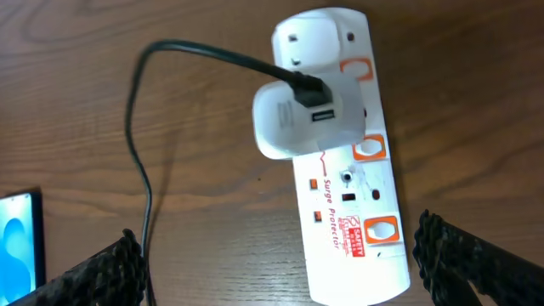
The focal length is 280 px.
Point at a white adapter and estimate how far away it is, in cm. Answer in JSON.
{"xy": [297, 130], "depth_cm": 16.4}
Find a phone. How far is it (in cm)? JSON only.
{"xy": [21, 216], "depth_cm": 32.1}
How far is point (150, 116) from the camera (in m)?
0.277
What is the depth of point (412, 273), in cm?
8.8
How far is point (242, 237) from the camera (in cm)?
23.4
